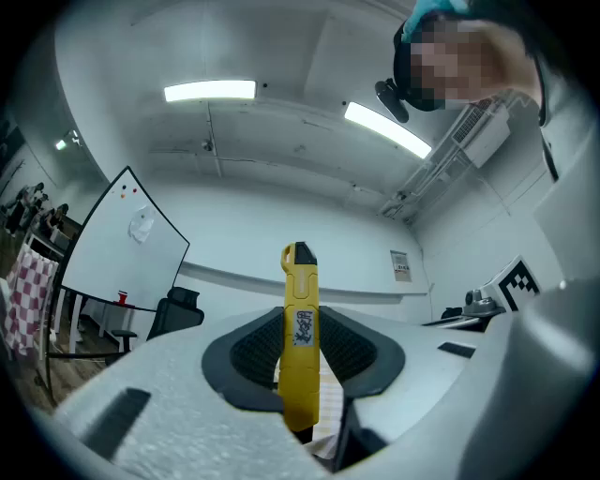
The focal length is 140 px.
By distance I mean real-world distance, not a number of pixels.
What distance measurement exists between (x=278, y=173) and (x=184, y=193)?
5.414 ft

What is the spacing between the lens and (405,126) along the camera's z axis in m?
1.118

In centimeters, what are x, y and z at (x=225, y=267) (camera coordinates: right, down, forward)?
(-87.7, 35.5, 155.9)

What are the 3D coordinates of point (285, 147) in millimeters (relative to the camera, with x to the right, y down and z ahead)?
(-212, -1410, 1983)

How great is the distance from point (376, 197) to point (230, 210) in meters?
2.495

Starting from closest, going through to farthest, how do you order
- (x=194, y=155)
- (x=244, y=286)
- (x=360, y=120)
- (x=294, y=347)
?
(x=294, y=347), (x=360, y=120), (x=244, y=286), (x=194, y=155)

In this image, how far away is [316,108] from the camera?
4.550 ft

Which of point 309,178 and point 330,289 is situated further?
point 309,178

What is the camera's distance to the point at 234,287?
1.600 m

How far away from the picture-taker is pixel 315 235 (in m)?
2.025

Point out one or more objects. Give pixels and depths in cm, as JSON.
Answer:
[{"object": "yellow utility knife", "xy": [301, 342], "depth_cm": 8.9}]

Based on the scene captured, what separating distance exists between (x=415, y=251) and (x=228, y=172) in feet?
12.512

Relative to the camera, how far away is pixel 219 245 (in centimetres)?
167.4

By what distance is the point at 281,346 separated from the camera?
9.0 cm

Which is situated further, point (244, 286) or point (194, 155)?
point (194, 155)

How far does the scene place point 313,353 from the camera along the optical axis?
83 millimetres

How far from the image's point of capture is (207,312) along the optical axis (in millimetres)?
1383

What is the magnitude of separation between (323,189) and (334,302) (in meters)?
1.814
